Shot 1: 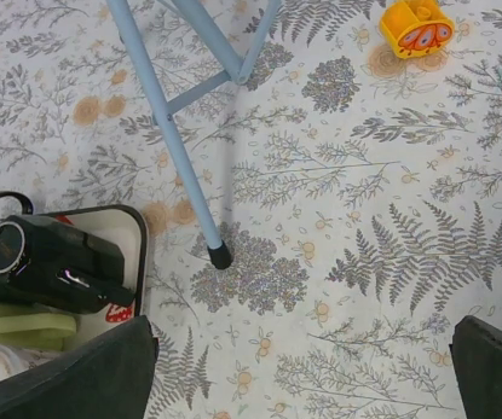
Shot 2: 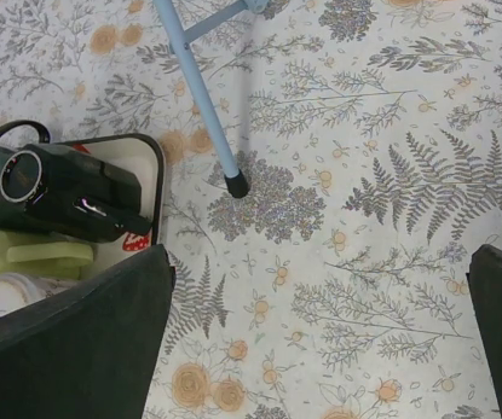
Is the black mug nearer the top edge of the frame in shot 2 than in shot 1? yes
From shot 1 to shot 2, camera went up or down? down
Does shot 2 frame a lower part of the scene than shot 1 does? yes
